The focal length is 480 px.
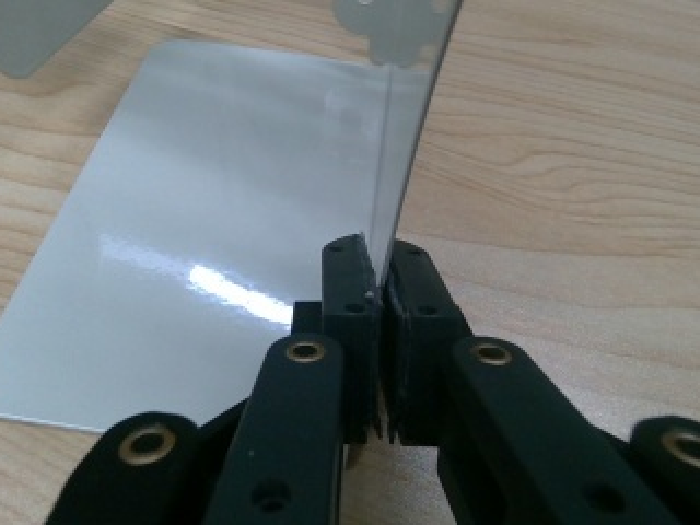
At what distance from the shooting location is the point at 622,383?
11.4 centimetres

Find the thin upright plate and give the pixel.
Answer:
[407,132]

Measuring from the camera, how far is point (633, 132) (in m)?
0.163

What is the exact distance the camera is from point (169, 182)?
136 mm

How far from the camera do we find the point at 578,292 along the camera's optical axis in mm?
127

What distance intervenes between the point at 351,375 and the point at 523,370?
26 millimetres

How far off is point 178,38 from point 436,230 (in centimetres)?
12.3

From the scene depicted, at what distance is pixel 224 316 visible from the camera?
115 mm

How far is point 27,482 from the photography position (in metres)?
0.093

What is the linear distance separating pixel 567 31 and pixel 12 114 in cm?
20.7

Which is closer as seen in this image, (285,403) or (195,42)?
(285,403)

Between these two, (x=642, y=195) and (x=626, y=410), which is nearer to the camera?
(x=626, y=410)

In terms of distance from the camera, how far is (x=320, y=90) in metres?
0.162

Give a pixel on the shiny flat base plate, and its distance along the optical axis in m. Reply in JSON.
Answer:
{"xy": [195, 230], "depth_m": 0.128}

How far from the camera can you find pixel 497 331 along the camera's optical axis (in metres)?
0.119

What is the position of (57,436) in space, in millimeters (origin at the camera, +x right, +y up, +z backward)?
(-63, -37, -98)

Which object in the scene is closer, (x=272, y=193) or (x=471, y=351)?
(x=471, y=351)

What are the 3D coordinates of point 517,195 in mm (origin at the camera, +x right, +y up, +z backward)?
(50, 20, -144)

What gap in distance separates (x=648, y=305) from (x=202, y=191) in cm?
12.5
